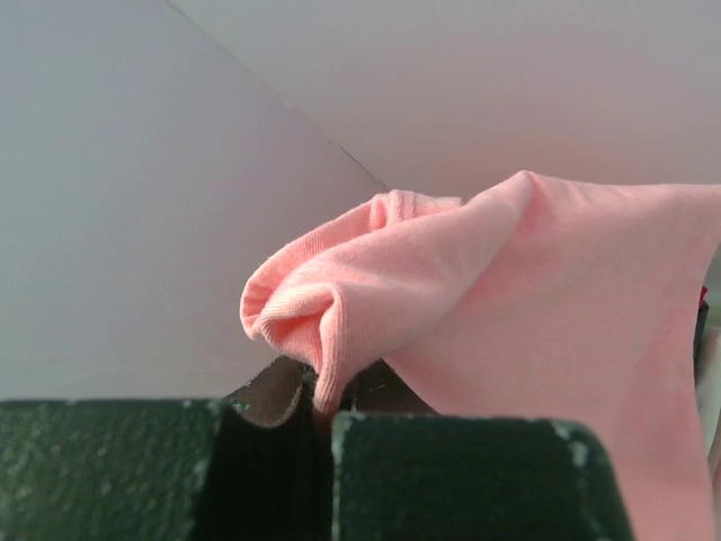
Is point (x=428, y=138) out past 800 millimeters from the camera?
[a] Yes
[b] No
[b]
Find the difference in distance from the camera, point (x=238, y=219) versus point (x=124, y=151).
[a] 15 millimeters
[b] 24 millimeters
[c] 58 millimeters
[d] 37 millimeters
[c]
How far is point (x=404, y=304) from where the picture was taken?
[a] 109 millimeters
[b] 52 millimeters
[c] 75 millimeters
[a]
Give me the direct distance from point (x=404, y=304) to point (x=124, y=151).
[a] 315 millimeters
[b] 195 millimeters
[a]
